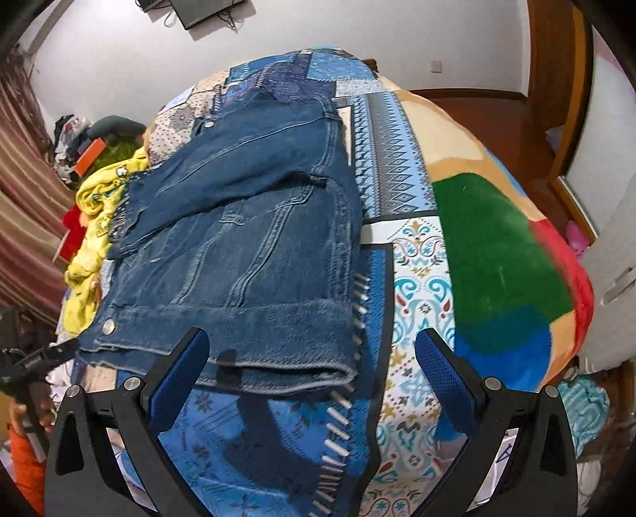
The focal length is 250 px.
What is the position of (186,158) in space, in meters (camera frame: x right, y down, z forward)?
(-0.224, -0.189, 0.371)

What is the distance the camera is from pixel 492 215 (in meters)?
0.17

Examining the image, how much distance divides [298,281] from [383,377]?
0.08 metres

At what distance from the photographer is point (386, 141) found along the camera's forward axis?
0.869 ft

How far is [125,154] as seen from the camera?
1.27 meters

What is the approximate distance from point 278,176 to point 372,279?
0.18 meters

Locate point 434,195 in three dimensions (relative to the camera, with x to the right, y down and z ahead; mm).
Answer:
(115, -64, 201)

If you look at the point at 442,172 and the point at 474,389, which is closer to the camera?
the point at 474,389

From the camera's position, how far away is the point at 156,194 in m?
0.37

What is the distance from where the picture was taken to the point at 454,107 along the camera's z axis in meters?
1.20

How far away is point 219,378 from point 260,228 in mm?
143

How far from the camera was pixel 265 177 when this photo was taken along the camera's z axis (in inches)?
11.16

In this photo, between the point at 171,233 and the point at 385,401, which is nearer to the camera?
the point at 385,401

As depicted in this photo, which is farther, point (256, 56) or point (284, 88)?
point (256, 56)

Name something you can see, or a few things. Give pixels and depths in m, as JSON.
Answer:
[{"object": "bedspread", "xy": [413, 278], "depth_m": 0.165}]

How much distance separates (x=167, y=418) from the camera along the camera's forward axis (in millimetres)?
62

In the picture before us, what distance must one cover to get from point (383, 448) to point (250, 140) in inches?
15.07

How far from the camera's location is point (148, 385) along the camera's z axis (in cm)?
6.2
